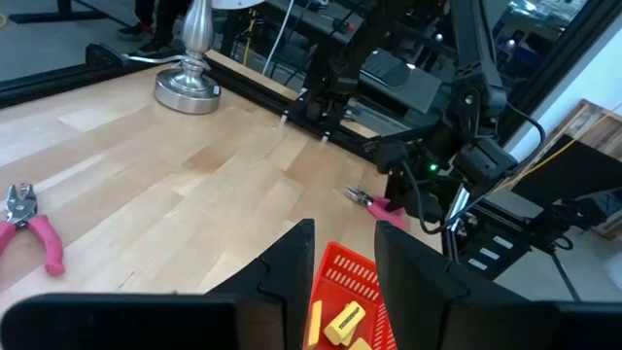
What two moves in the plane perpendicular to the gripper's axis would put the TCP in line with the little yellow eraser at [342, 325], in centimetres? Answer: right by 2.3 centimetres, down by 23.2 centimetres
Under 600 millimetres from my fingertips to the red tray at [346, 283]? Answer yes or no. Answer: yes
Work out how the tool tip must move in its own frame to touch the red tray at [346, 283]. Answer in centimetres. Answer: right by 3.4 centimetres, down by 22.9 centimetres, forward by 26.2 centimetres
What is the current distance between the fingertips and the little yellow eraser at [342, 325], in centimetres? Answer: around 30.1 centimetres
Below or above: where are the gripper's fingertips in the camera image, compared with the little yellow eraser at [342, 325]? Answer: above
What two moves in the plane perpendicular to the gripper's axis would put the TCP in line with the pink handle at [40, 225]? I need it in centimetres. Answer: left by 30.1 centimetres, down by 10.4 centimetres
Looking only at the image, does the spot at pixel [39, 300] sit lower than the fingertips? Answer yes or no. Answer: yes
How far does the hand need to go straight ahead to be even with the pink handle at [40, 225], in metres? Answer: around 0.195 metres
